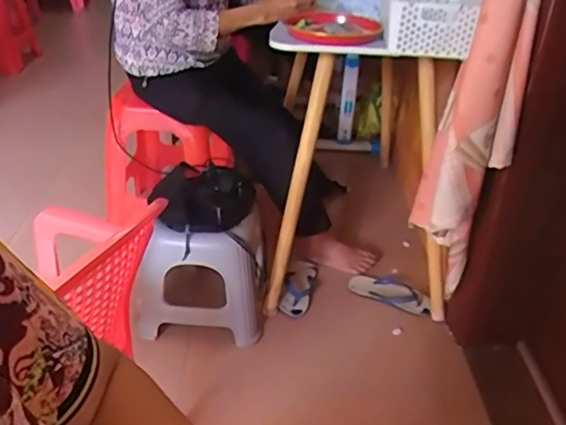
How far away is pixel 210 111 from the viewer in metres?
1.54

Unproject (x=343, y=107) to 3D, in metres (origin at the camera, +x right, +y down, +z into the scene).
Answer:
(0.245, -0.426, 2.341)

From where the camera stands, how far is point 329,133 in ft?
8.05

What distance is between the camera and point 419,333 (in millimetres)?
1551

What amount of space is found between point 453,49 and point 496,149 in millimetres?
219

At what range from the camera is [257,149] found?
1.56 metres

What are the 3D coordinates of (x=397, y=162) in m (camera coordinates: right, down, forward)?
(0.444, -0.195, 2.236)

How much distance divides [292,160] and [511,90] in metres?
0.55

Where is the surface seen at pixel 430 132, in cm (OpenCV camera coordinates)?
(36.1, -19.4, 141.1)

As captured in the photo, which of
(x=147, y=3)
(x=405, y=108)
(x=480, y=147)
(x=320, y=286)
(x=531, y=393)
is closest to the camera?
(x=480, y=147)

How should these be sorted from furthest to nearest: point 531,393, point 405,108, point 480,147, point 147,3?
point 405,108 → point 531,393 → point 147,3 → point 480,147

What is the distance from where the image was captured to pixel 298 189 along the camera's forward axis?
1521mm

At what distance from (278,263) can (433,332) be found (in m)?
0.45

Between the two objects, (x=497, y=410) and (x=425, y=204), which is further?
(x=497, y=410)

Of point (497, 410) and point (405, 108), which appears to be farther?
point (405, 108)

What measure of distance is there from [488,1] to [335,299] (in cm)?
91.8

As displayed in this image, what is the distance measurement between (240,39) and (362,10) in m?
0.77

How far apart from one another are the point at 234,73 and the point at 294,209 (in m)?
0.40

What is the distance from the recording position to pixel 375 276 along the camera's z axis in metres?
1.72

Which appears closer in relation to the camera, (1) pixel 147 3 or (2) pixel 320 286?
(1) pixel 147 3

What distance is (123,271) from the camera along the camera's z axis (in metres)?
0.75

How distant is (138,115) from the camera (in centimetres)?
156.0

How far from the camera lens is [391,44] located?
1.17m
